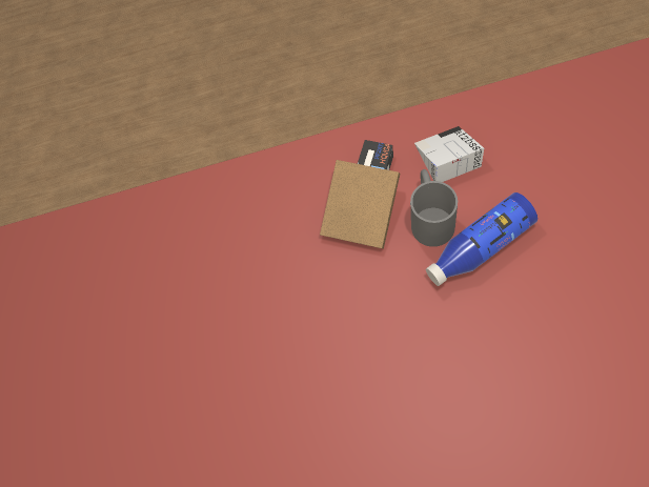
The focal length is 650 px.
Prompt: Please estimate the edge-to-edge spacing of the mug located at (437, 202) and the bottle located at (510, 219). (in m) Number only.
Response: 0.010

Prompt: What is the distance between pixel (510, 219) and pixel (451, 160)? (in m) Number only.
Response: 0.125

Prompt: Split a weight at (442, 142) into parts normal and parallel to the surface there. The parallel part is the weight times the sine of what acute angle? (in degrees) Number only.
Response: 33

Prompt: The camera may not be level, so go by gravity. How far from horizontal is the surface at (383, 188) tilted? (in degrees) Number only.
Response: 22

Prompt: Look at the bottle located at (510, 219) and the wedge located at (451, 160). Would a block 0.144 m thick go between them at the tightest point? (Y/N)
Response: N

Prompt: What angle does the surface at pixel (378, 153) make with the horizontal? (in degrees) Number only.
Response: 0

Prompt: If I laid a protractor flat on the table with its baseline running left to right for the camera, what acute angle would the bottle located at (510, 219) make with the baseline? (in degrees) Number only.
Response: 36

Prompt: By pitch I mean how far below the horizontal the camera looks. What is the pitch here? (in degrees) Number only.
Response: 65

